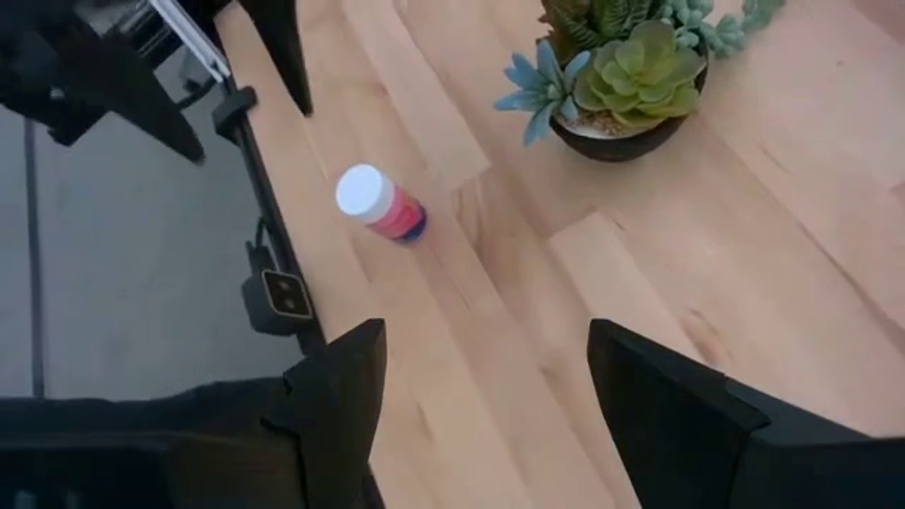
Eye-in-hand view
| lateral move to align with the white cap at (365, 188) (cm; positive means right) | -7.0 |
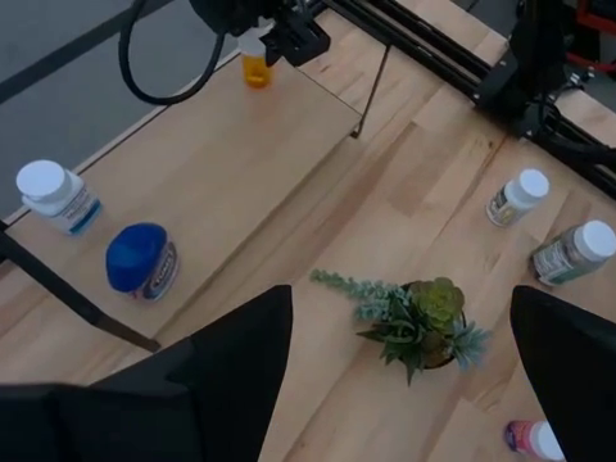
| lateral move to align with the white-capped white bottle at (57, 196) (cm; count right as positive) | -30.9 |
